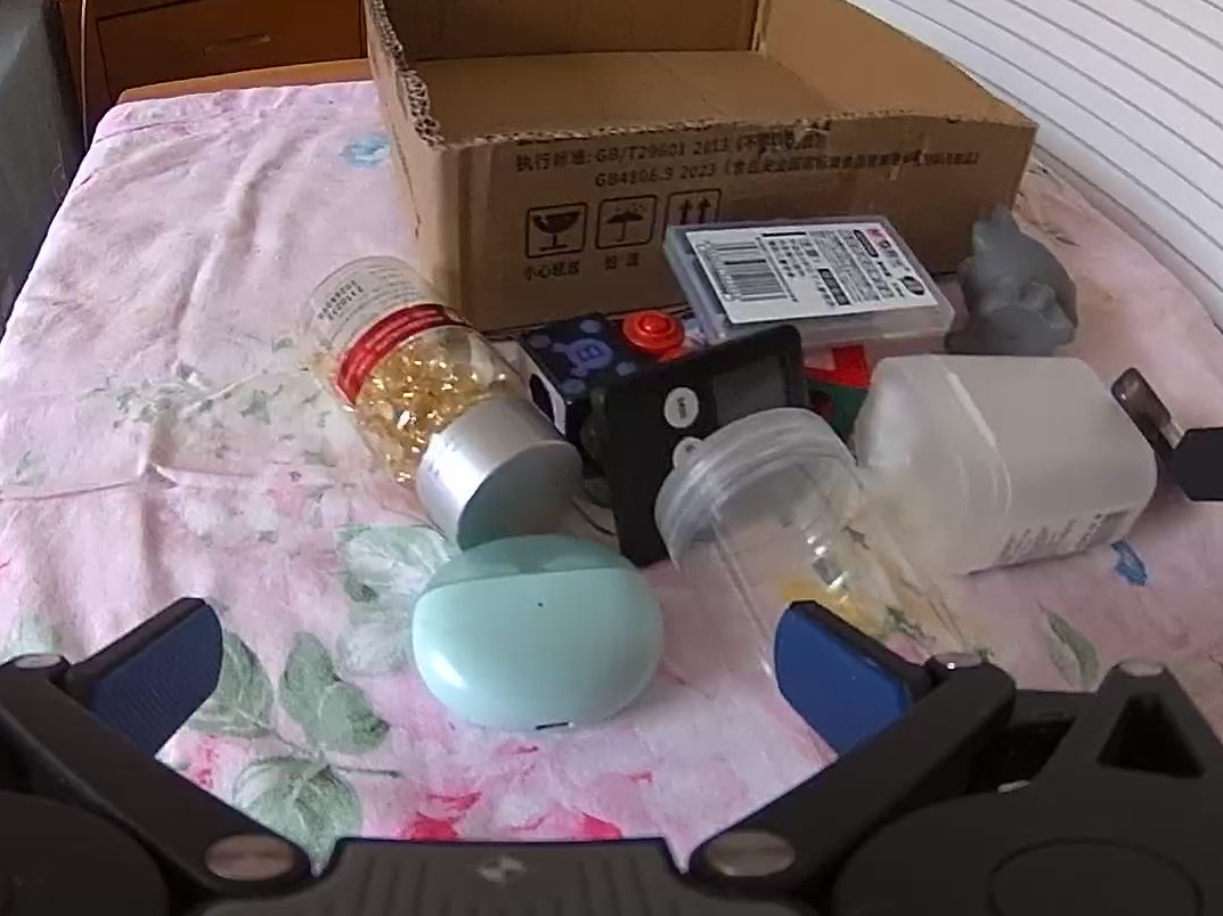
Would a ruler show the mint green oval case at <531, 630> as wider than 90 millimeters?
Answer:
No
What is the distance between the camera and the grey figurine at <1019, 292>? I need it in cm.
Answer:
It's about 25.8 centimeters away.
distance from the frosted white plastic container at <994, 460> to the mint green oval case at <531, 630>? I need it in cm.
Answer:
Best guess: 13.1 centimeters.
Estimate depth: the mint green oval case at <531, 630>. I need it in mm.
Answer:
About 189 millimeters.
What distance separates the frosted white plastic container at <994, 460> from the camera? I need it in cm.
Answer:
20.0 centimeters.
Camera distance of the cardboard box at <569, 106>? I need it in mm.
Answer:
413 millimeters or so.
